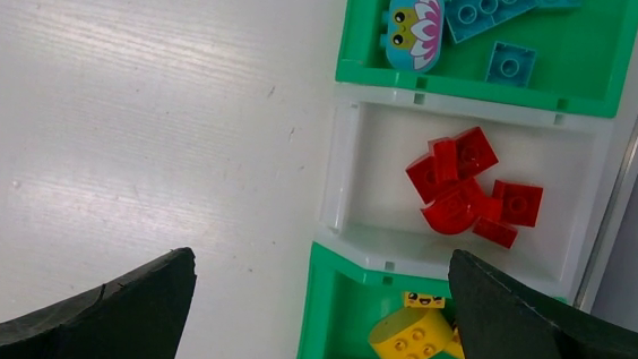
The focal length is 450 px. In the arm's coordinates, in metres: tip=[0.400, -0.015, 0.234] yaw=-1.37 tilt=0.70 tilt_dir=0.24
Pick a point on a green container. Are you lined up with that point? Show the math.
Green container: pixel (584, 44)
Spot straight below the gripper: (338, 185)
Error right in the picture ~ 0.171 m
Error up in the picture ~ 0.100 m
Picture right, in the arm's axes = (cos(yaw), sin(yaw)) = (cos(-1.37), sin(-1.37)) = (0.199, -0.980)
Picture up, in the arm's axes = (-sin(yaw), cos(yaw)) = (0.980, 0.199)
Move = error right * picture right + error up * picture up = 0.171 * (0.199, -0.980) + 0.100 * (0.980, 0.199) = (0.132, -0.148) m
New position = tip + move = (0.400, -0.015) + (0.132, -0.148) = (0.532, -0.163) m
Distance to move = sqrt(0.132**2 + (-0.148)**2) = 0.198 m
Lined up (within 0.02 m)? 0.198 >= 0.02, so no
